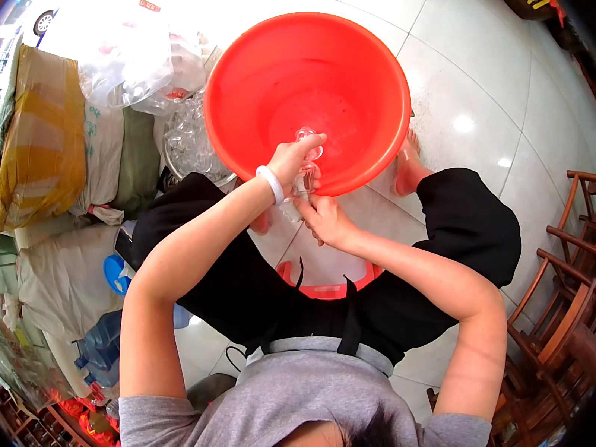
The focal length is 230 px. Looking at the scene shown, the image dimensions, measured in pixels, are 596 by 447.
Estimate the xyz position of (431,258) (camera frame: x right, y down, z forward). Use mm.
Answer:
(170, 44, 253)

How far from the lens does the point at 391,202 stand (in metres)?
0.667

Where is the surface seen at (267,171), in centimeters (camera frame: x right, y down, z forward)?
(-4.0, -6.8, 29.4)

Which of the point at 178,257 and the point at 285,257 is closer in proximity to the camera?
the point at 178,257

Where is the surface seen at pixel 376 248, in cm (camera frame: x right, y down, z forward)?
(10.1, 3.1, 28.2)

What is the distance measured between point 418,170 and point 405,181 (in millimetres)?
53

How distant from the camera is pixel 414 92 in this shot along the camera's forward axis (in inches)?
22.26

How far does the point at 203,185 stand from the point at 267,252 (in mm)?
333

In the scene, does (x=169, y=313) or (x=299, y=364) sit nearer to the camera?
(x=169, y=313)

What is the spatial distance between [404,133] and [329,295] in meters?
0.388

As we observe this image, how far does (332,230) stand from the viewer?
0.309 metres

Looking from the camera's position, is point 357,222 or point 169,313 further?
point 357,222

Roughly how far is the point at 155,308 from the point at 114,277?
1.246 feet

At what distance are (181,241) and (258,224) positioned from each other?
411 mm

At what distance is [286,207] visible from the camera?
1.155 feet

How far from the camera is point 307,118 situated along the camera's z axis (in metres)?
0.615

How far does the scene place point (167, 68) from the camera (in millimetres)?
428

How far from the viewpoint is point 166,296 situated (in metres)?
0.225

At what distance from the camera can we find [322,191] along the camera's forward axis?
364 millimetres

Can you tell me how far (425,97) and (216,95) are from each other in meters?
0.620

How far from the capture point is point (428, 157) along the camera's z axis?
617mm

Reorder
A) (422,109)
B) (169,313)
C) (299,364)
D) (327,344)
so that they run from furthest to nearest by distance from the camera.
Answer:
(422,109) > (327,344) > (299,364) > (169,313)

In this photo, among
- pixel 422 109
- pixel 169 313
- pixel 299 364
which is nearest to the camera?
pixel 169 313
